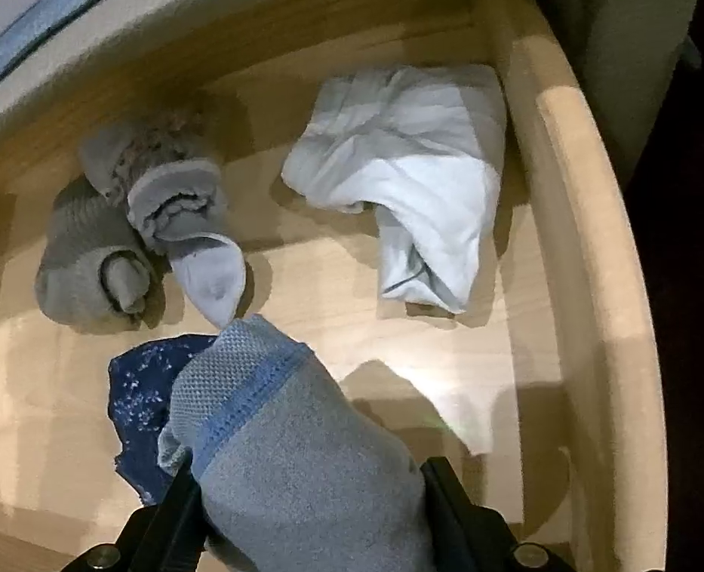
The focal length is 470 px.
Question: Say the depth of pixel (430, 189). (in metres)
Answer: 0.153 metres

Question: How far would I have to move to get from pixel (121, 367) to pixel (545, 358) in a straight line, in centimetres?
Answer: 17.1 centimetres

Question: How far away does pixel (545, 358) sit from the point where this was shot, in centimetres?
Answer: 16.9 centimetres

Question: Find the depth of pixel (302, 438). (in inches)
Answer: 3.5 inches

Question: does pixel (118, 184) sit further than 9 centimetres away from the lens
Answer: Yes

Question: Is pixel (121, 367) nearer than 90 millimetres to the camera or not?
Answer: No

